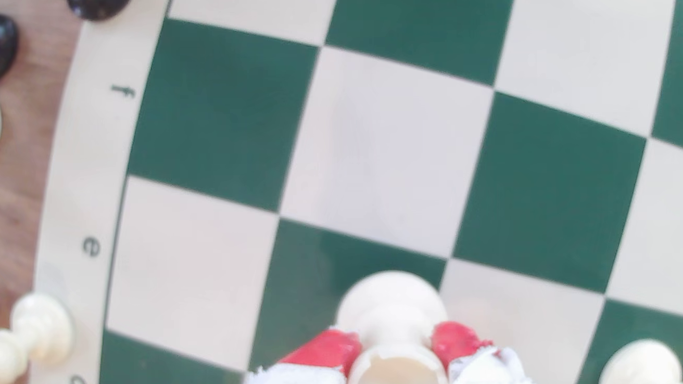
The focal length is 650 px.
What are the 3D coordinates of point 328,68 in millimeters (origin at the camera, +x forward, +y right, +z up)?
(134, -3, 26)

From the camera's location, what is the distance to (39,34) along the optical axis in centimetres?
13.9

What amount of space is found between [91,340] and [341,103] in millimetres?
83

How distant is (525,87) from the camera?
13.0 centimetres

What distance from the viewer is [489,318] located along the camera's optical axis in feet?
0.45

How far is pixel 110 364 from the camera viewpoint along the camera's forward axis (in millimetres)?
144

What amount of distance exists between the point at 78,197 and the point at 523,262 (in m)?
0.10

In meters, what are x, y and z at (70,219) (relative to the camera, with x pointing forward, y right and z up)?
(0.142, -0.065, -0.006)

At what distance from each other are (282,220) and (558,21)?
0.07 m

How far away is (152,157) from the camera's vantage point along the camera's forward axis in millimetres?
139

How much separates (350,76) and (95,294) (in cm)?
7.9

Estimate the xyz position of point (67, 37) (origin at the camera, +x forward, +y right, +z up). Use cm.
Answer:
(13.9, -6.7, 3.8)

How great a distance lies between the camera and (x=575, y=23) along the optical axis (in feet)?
0.42

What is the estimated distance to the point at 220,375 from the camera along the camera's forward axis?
142 mm

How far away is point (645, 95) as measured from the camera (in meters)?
0.13

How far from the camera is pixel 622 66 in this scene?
0.420 ft

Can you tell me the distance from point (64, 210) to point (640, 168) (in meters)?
0.13

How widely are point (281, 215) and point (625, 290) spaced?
7.9 centimetres
